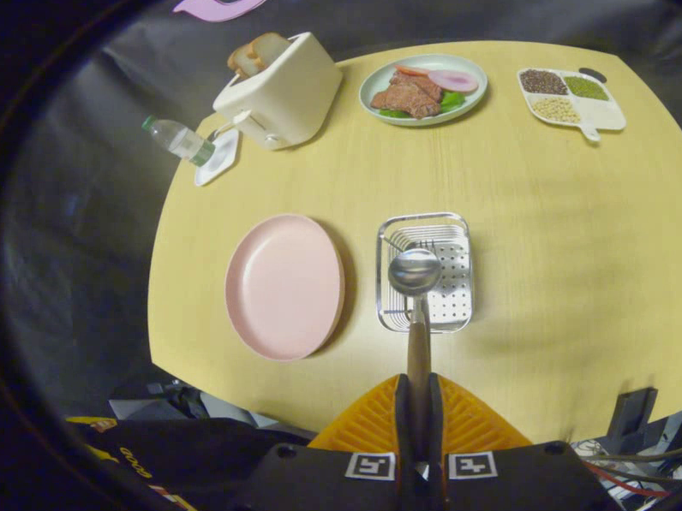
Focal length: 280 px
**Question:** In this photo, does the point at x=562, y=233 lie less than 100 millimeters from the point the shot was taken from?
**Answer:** no

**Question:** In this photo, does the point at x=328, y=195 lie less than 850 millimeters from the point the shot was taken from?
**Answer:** yes

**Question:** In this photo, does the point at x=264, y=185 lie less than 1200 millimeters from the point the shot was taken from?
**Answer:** yes

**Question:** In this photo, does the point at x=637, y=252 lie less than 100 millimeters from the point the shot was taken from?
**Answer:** no

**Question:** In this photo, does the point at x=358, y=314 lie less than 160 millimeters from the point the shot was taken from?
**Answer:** no

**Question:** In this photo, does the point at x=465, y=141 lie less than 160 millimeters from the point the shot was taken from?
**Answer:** no

